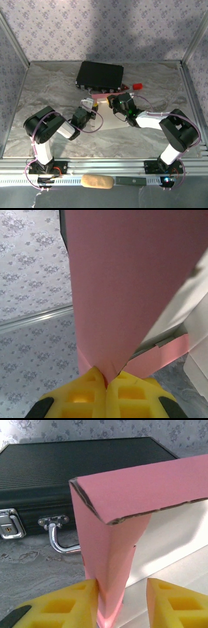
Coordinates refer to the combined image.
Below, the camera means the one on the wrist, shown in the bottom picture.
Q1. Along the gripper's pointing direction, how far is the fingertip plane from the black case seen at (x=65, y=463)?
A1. Roughly 19.0 cm

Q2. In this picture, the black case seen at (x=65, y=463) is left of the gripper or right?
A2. Left

